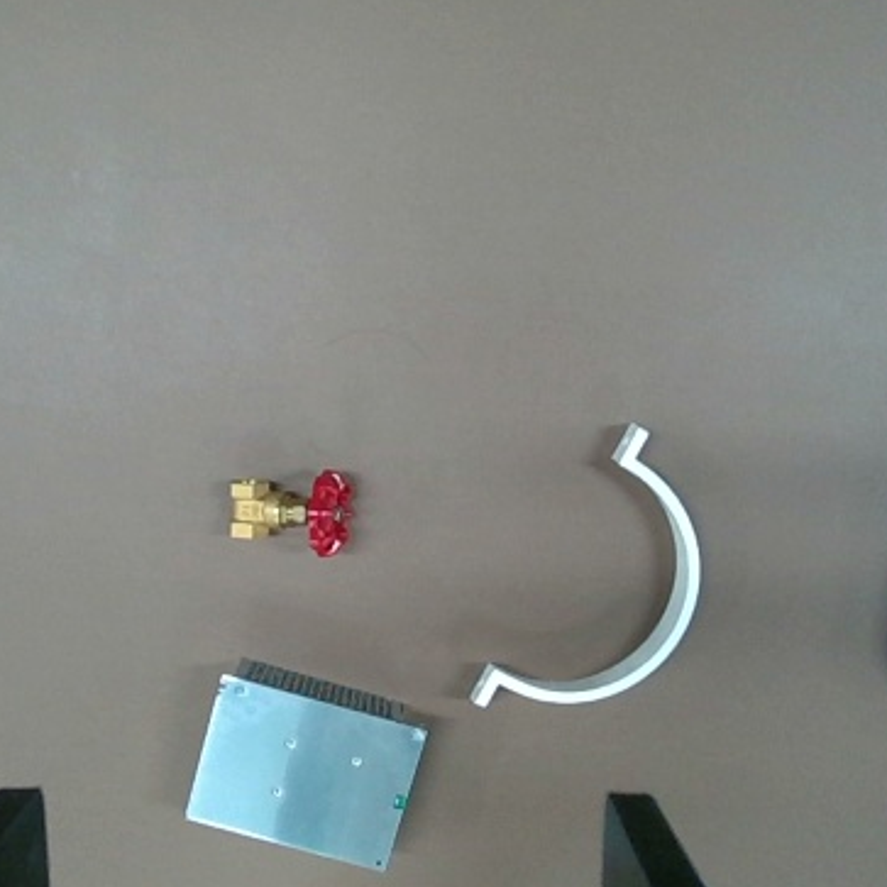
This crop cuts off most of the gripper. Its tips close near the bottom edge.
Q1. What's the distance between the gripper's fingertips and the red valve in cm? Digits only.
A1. 39.8

